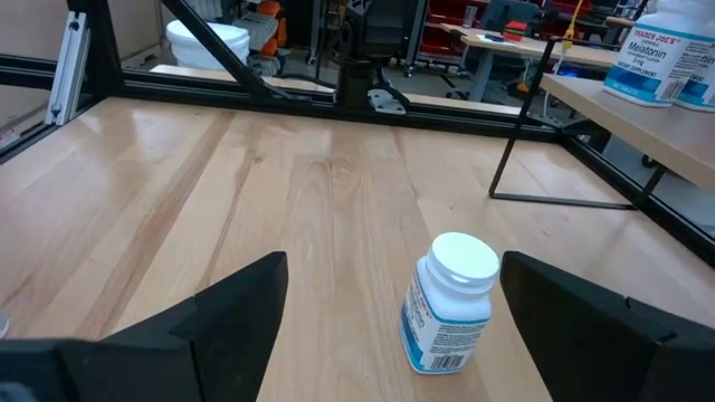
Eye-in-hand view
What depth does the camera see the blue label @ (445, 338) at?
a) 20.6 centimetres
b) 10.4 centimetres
a
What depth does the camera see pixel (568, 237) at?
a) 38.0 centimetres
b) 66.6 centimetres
a
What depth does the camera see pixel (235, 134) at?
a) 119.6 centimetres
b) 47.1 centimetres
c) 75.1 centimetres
b
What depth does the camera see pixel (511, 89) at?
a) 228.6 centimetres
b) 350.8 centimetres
b
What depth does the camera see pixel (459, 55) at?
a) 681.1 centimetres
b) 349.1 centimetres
b
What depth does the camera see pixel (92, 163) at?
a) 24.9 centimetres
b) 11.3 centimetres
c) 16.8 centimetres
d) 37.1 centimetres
d
